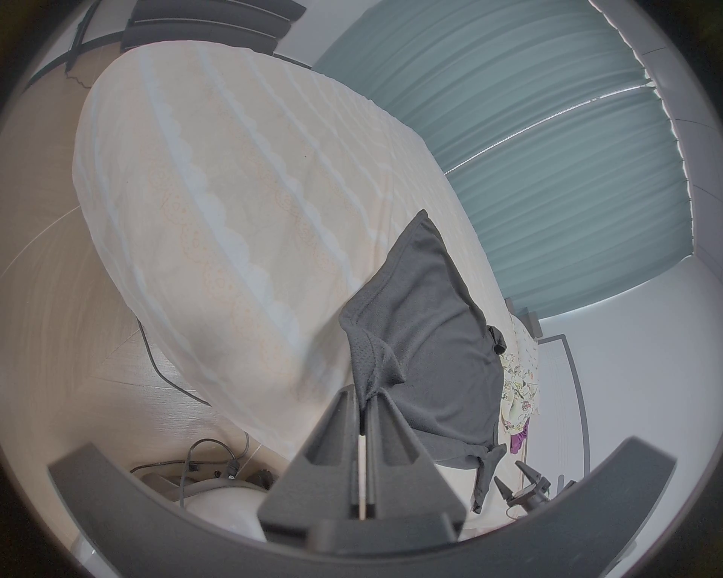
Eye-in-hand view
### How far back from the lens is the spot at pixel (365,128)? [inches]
14.0 inches

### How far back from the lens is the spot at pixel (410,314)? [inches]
8.7 inches

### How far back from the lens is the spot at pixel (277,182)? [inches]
5.7 inches

